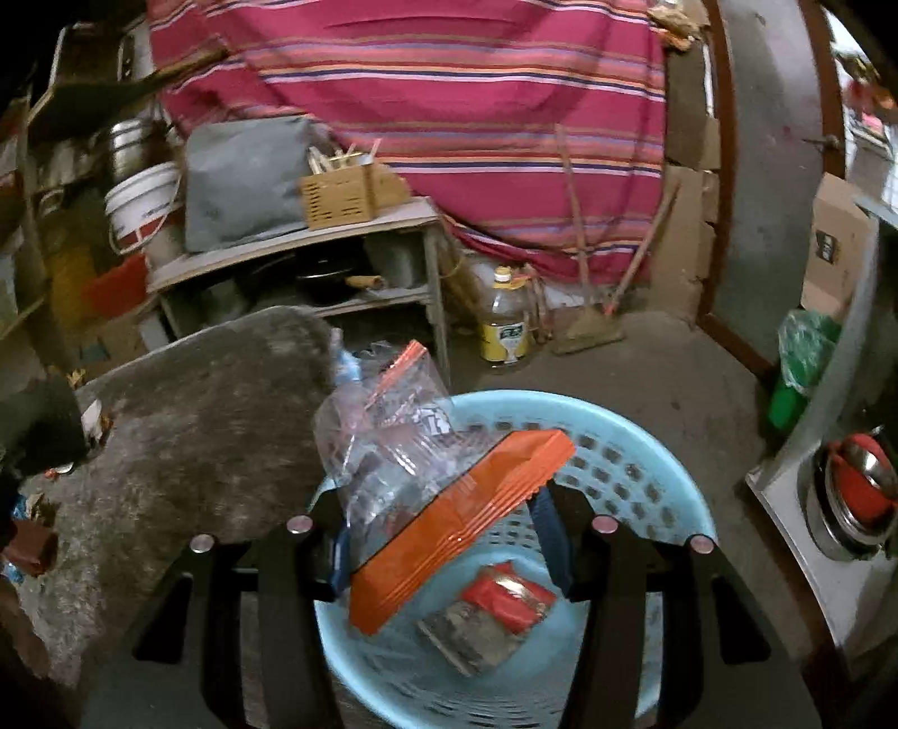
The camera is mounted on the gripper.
Question: Which object, the oil bottle at column 503, row 322 or the orange snack wrapper at column 525, row 459, has the smaller real-world dimensions?
Answer: orange snack wrapper

Question: Looking at the frame, which way is the orange snack wrapper at column 525, row 459 from the oil bottle at column 503, row 322, up or down?
Answer: down

Question: Tell me: is the orange snack wrapper at column 525, row 459 closer to or farther from the camera than the oil bottle at column 503, row 322?
Answer: closer

